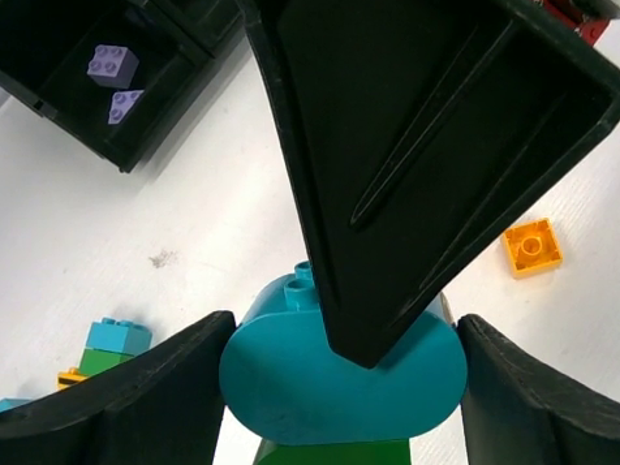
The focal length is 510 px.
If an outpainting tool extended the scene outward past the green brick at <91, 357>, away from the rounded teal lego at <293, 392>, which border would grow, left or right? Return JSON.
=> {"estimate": "left"}
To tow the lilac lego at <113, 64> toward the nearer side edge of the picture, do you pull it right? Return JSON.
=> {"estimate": "no"}
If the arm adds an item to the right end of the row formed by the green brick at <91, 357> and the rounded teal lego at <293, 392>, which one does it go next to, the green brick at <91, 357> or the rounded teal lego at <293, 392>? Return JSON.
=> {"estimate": "the rounded teal lego"}
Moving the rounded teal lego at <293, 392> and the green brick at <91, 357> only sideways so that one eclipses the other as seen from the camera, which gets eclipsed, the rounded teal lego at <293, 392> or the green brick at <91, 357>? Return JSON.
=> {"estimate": "the green brick"}
